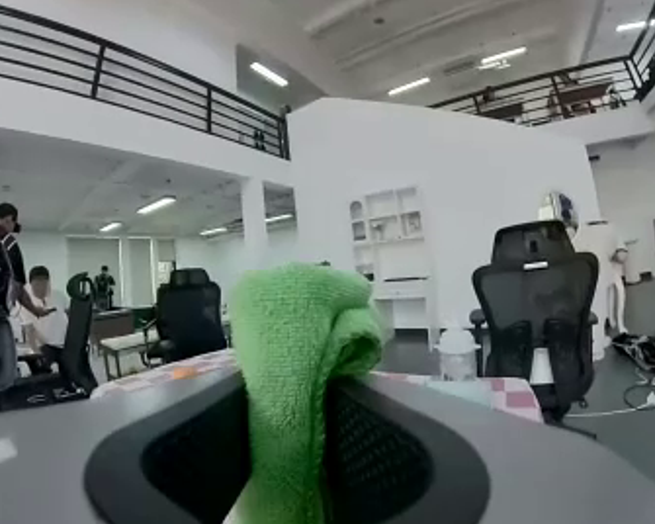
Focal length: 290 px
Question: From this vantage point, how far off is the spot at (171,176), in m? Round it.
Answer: 3.95 meters.

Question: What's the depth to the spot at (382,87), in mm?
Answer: 7515 millimeters.

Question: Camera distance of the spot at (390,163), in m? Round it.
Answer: 3.76 meters.

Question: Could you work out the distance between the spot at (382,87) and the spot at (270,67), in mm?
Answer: 3411 millimeters.

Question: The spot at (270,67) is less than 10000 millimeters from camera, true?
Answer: Yes.

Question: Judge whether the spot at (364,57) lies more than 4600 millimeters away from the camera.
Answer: Yes.

